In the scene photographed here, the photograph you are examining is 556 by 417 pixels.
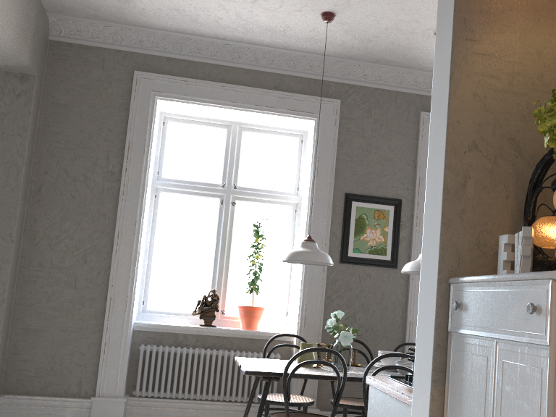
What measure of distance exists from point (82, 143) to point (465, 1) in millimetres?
3854

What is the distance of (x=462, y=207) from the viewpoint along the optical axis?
2144mm

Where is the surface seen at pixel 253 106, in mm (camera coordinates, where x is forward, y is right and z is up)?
(5565, -204, 877)

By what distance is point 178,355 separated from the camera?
17.5ft

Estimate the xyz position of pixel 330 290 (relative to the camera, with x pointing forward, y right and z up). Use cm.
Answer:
(546, 45, -71)

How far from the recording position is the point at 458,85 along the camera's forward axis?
2201 mm

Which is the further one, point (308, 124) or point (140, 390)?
point (308, 124)

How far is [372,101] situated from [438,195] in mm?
3680

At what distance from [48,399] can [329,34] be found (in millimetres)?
3593

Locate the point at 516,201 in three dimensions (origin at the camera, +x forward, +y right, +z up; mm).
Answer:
(2172, 826, 24)

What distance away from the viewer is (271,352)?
5.11 m

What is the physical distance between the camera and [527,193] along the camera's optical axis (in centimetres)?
212

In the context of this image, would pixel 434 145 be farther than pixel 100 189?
No

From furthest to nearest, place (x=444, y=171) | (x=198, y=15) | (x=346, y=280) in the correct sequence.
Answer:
(x=346, y=280)
(x=198, y=15)
(x=444, y=171)

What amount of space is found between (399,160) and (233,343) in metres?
2.18

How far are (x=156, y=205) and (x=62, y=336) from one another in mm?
1360

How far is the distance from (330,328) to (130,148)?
89.9 inches

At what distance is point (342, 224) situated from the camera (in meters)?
5.55

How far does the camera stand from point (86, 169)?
5349 millimetres

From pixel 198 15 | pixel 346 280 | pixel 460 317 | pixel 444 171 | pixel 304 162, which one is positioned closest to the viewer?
pixel 460 317

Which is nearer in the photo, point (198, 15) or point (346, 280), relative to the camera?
point (198, 15)

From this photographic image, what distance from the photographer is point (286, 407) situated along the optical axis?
382cm

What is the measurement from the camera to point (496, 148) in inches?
86.2
